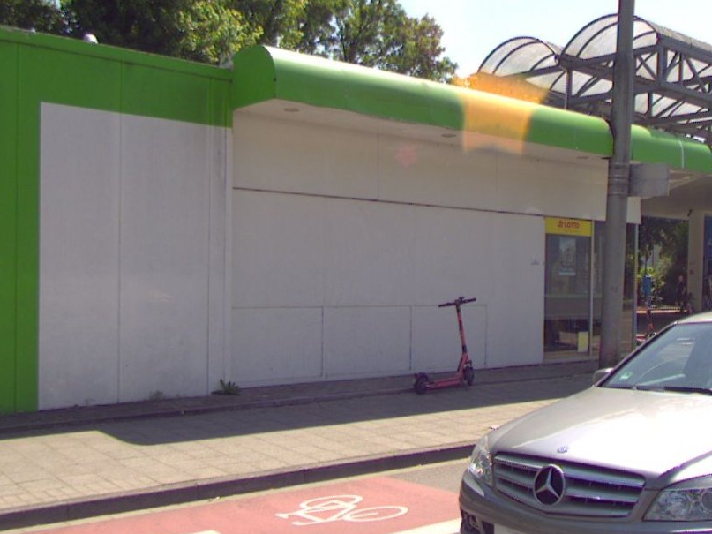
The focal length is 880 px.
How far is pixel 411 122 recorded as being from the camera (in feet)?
37.2

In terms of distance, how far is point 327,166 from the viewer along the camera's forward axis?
1160 cm

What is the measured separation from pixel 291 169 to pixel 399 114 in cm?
153

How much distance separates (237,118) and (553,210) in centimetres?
617

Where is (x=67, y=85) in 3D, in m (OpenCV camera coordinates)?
(-3.00, -1.82, 9.23)

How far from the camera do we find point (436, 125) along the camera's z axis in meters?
11.6

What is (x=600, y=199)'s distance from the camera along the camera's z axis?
1535 centimetres

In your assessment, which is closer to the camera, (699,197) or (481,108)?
(481,108)

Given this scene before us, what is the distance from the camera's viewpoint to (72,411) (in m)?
8.93

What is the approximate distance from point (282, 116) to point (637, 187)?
6072 mm

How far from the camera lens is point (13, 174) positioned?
29.1 ft

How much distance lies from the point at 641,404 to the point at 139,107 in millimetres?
6910

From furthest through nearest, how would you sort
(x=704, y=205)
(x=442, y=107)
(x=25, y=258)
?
(x=704, y=205) → (x=442, y=107) → (x=25, y=258)

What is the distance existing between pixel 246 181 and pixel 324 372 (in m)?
2.65

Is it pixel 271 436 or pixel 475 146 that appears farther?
pixel 475 146

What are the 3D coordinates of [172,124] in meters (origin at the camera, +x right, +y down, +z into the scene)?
(-2.07, -1.55, 9.98)

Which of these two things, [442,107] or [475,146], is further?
[475,146]

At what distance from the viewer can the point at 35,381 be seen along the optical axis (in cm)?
899

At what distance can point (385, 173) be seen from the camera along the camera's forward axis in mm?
12239

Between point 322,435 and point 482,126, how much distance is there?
5.19 m

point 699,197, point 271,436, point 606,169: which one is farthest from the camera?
point 699,197

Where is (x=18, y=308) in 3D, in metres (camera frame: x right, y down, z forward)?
(-3.41, 0.41, 8.90)

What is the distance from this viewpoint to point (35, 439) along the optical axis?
7.90 meters
